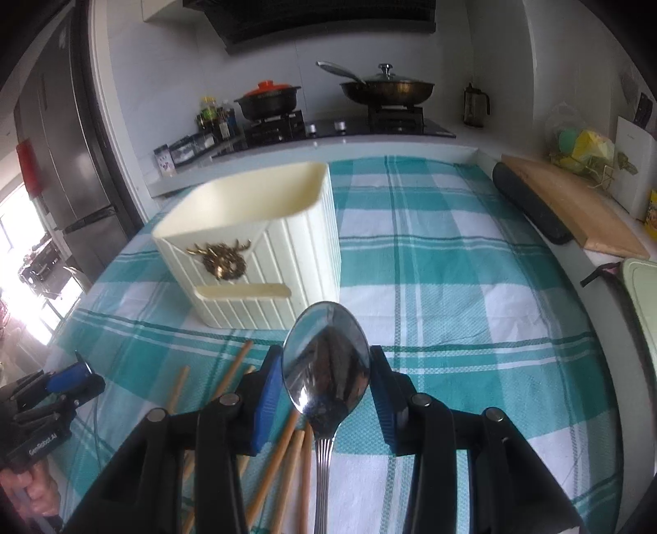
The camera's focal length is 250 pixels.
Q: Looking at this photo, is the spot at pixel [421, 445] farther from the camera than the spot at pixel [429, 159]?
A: nope
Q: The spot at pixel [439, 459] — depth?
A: about 4.7cm
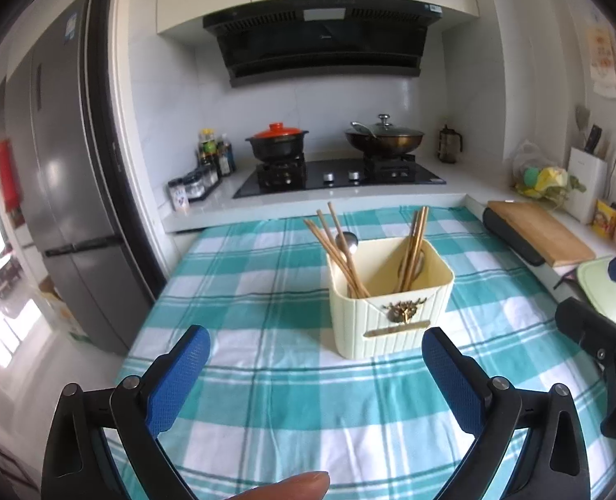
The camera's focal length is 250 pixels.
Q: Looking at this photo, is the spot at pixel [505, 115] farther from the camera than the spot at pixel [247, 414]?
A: yep
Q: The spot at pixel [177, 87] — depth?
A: about 80.1cm
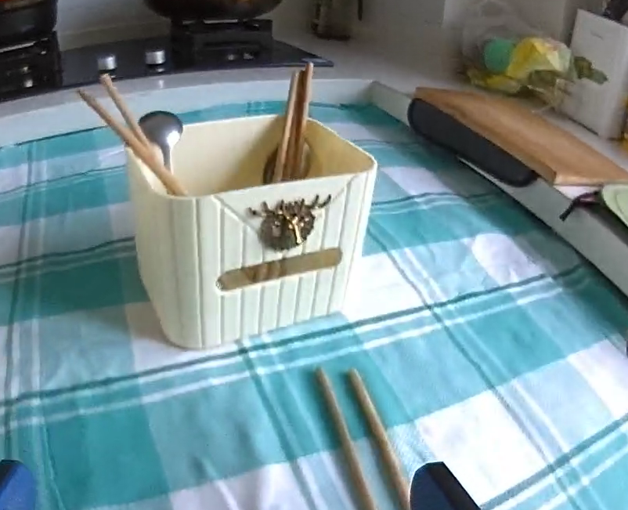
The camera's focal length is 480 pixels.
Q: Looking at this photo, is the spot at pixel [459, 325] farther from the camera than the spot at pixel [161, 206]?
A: yep
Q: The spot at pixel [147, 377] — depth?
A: about 30.8cm
